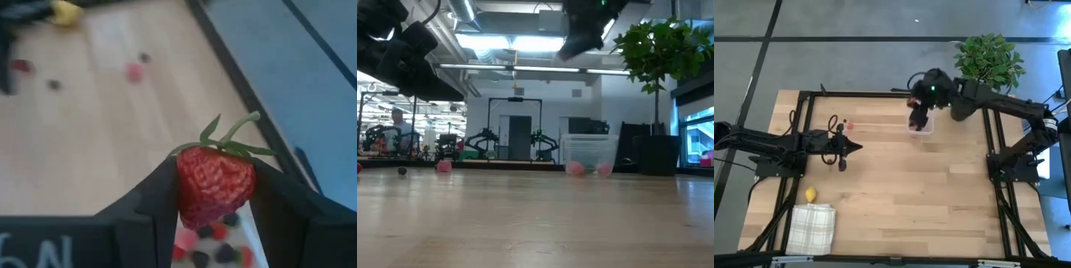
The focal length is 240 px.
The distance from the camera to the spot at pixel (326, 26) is 168.8 centimeters.
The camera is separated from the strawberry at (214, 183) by 8.6 centimeters.
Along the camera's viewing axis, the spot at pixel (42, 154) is 37.3 centimeters out.
